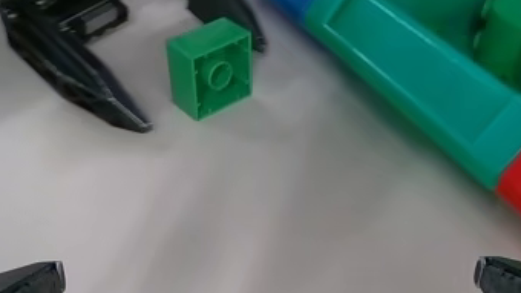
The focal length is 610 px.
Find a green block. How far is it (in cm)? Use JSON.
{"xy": [210, 59], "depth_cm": 25.6}
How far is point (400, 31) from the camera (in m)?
0.234
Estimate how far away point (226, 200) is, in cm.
24.6
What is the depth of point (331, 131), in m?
0.272
